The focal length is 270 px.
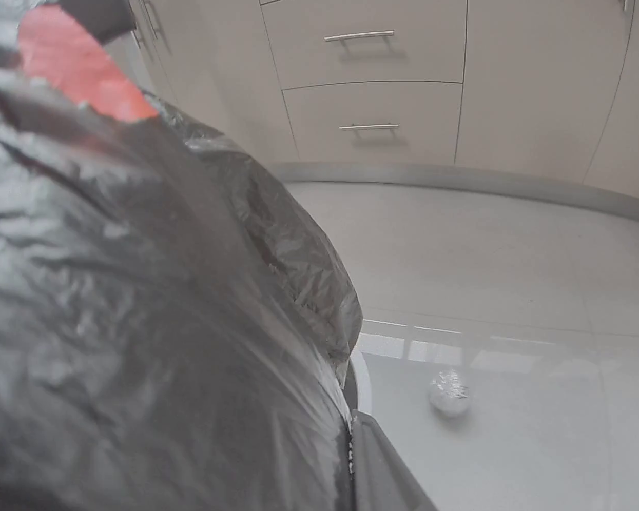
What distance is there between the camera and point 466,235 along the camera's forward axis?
62.3cm

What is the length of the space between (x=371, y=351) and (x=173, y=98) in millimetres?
941

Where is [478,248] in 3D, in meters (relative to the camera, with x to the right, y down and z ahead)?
(0.389, -0.022, 0.587)

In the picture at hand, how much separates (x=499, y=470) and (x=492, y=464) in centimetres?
1.6

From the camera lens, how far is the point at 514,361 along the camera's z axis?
1.288 ft

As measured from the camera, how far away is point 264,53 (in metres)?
0.581

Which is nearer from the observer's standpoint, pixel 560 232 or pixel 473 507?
pixel 473 507

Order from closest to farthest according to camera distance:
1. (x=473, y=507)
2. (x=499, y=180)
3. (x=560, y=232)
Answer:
(x=473, y=507)
(x=560, y=232)
(x=499, y=180)

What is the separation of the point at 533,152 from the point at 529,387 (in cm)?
55.9

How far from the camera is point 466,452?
0.319 meters

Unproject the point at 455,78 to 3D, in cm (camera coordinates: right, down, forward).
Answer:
(29.4, -40.4, 49.0)

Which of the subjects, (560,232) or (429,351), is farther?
(560,232)

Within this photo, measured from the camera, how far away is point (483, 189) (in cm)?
71.2

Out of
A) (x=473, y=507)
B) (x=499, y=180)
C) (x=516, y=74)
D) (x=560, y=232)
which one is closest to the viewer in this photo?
(x=473, y=507)

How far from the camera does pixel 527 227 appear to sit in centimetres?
59.8

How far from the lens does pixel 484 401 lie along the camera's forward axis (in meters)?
0.364

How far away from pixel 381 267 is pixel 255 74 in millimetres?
603

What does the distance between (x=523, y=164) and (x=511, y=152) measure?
0.051 meters

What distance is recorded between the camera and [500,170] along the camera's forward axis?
600 mm

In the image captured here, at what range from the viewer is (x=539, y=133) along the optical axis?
0.489 meters

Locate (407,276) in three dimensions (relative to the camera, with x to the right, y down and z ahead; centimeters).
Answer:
(20.0, 4.6, 57.9)

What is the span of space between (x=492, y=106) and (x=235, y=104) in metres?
0.685

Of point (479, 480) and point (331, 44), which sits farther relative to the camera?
point (331, 44)
